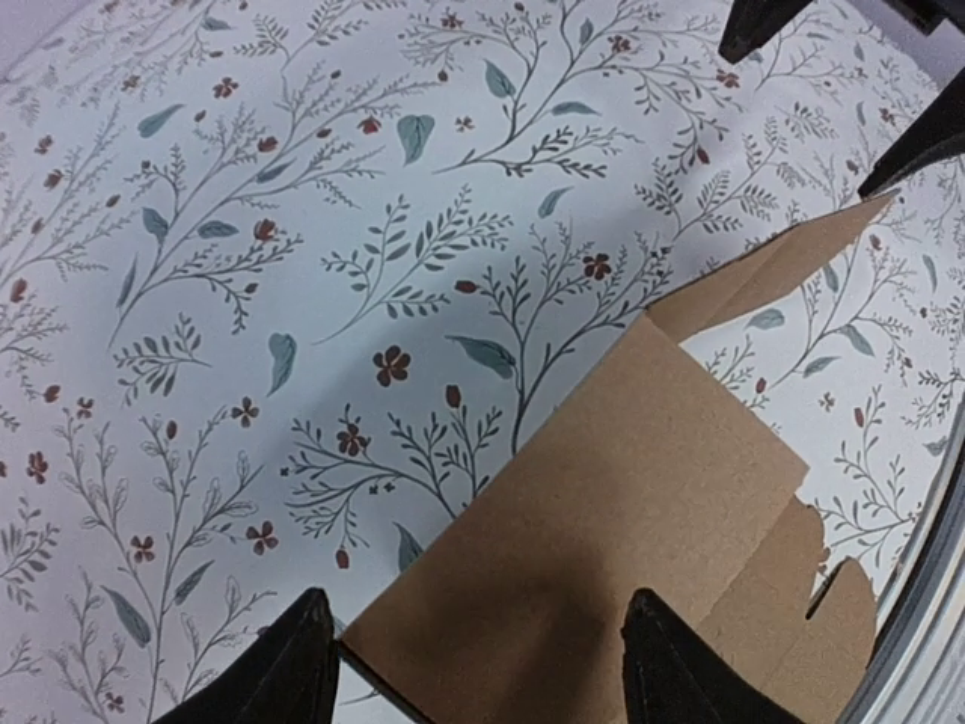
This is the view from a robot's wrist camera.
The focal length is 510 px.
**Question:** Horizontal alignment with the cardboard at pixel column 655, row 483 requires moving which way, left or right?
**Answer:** right

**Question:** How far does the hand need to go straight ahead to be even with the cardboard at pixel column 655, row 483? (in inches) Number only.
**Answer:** 0.9

